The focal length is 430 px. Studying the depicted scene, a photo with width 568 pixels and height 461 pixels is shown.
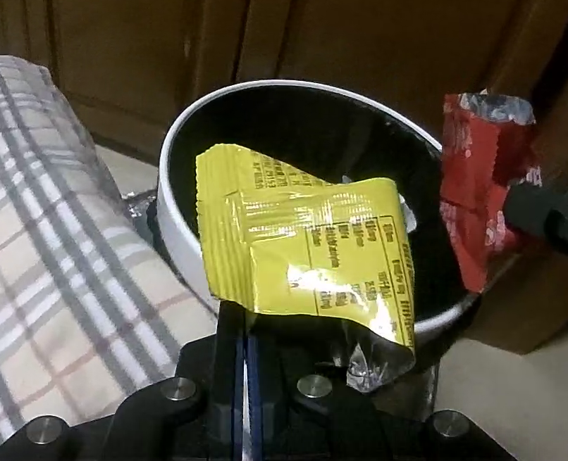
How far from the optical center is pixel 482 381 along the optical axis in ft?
2.564

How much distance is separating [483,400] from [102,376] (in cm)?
80.6

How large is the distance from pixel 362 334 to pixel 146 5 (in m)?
0.644

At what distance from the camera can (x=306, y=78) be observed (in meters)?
0.591

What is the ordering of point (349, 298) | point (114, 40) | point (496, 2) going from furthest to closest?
point (114, 40) → point (496, 2) → point (349, 298)

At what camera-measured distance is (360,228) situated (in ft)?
0.319

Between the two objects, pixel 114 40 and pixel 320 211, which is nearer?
pixel 320 211

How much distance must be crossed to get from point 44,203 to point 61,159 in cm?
3.1

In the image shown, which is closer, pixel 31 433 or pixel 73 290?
pixel 31 433

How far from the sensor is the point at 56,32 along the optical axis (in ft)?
2.142

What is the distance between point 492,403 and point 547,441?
0.169 m

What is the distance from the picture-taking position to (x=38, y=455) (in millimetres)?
59

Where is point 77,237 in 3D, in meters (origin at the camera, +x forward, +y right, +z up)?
(0.183, -0.092, -0.005)

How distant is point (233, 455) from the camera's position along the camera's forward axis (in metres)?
0.069

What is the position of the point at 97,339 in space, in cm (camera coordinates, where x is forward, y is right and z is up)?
(16.1, -7.3, -4.5)

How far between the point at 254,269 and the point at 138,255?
109 millimetres

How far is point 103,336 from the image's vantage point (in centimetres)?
16.2

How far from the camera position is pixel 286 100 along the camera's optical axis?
0.289 m

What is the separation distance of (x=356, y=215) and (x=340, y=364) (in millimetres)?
35

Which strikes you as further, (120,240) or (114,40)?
(114,40)

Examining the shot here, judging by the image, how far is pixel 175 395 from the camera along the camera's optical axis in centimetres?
7.7

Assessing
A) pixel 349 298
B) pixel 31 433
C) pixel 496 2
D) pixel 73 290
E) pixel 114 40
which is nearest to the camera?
pixel 31 433

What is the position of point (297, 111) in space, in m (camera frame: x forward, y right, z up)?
(0.296, 0.010, 0.081)
